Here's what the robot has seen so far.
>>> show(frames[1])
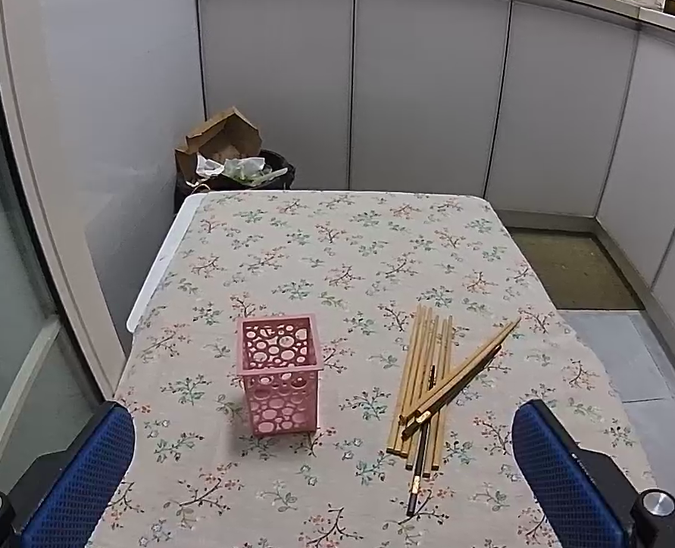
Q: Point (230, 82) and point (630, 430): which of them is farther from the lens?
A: point (230, 82)
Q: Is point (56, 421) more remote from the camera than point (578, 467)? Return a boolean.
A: true
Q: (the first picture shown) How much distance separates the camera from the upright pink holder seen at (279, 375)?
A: 412 millimeters
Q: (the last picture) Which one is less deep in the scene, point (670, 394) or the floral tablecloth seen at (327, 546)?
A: the floral tablecloth seen at (327, 546)
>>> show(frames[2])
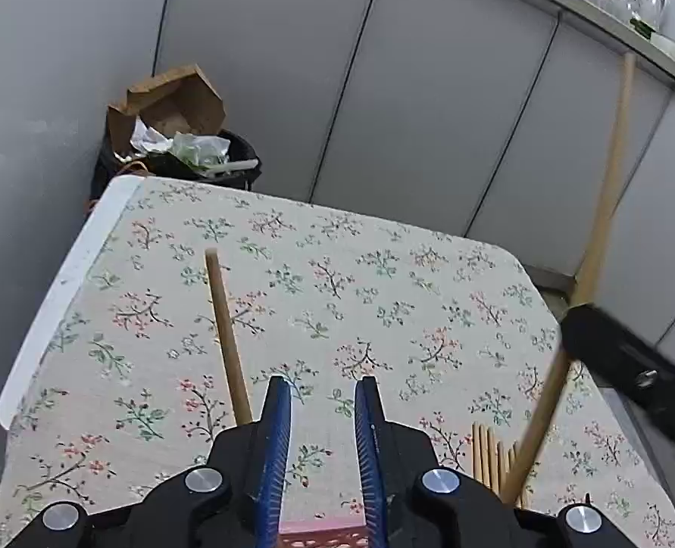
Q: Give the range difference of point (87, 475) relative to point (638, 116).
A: -711 millimeters
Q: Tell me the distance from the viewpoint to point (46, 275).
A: 564 millimeters
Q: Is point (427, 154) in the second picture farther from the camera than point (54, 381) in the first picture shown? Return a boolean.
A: true
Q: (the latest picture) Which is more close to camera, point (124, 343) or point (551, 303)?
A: point (124, 343)
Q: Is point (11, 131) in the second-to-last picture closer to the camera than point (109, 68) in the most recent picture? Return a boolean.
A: true
